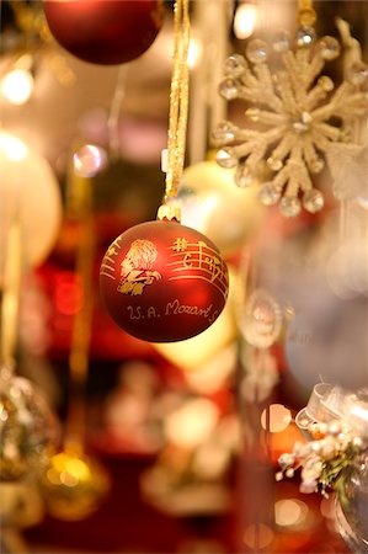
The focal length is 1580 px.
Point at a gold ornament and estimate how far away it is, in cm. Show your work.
Pixel: (73, 485)
Edge pixels: (63, 518), (84, 454)
Apparent size = √((84 − 63)² + (518 − 454)²) = 67 px
Physical size ≈ 6.4 cm
Distance = focal length × physical size / apparent size = 1580 × 6.4 / 67 = 150.9 cm
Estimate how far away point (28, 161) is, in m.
1.28
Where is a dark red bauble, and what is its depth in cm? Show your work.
Pixel: (163, 282)
Edge pixels: (101, 268), (227, 294)
Apparent size = √((227 − 101)² + (294 − 268)²) = 129 px
Physical size ≈ 7.9 cm
Distance = focal length × physical size / apparent size = 1580 × 7.9 / 129 = 96.8 cm
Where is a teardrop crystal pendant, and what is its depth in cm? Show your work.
Pixel: (261, 319)
Edge pixels: (261, 288), (261, 347)
Apparent size = 347 − 288 = 59 px
Physical size ≈ 4.5 cm
Distance = focal length × physical size / apparent size = 1580 × 4.5 / 59 = 120.5 cm
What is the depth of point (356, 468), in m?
1.02
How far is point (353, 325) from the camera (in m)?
1.27
